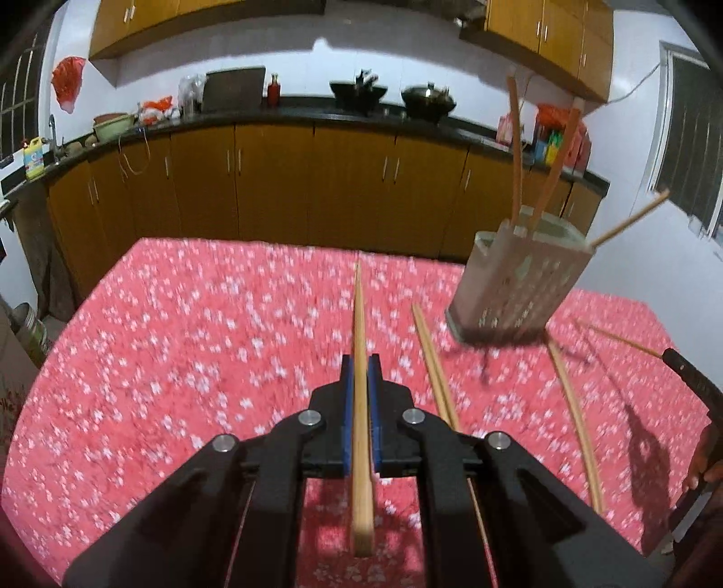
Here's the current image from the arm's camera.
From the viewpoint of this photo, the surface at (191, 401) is 7.6 inches away.
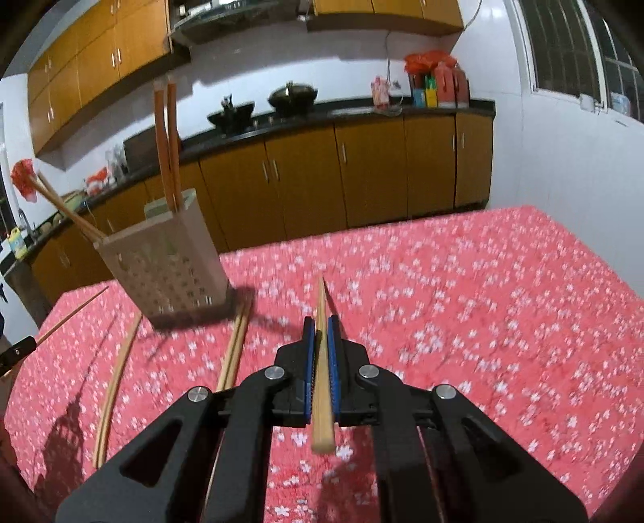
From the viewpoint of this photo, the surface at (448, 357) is 7.6 inches away.
